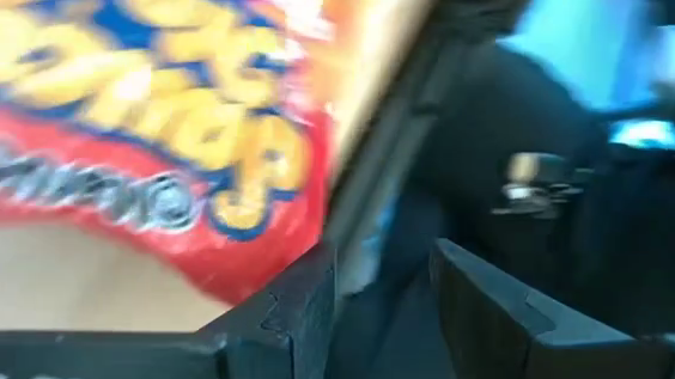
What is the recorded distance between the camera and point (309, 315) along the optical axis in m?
0.068

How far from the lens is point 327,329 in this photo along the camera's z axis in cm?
8.9

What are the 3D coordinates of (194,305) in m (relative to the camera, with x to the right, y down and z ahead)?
(-0.047, 0.038, 0.127)

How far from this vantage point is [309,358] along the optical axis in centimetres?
7.0

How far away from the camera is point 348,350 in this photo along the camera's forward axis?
16.1 centimetres

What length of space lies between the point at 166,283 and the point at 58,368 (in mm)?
91

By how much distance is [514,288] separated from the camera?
0.073 meters

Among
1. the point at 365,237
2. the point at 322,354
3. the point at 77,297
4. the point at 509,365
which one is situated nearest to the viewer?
the point at 509,365

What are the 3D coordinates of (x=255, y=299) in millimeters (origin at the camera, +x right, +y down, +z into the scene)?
(-15, 20, 70)

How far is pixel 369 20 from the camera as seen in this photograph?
6.76 inches

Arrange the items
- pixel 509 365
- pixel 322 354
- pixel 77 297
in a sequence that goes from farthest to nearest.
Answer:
pixel 77 297 → pixel 322 354 → pixel 509 365

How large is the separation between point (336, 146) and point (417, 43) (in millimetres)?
72

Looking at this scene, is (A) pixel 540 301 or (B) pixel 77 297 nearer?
(A) pixel 540 301

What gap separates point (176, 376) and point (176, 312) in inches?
3.84

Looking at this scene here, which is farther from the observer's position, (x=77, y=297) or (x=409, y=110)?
(x=409, y=110)

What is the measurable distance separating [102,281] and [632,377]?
4.84 inches

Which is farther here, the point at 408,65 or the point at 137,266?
the point at 408,65

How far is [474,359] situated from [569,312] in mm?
22

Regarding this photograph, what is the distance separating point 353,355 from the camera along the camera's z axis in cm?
16.2

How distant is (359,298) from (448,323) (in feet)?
0.253

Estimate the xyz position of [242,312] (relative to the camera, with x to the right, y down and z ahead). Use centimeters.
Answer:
(-1.6, 2.1, 6.5)

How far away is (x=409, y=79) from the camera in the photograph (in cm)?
18.4

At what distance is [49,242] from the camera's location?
105mm
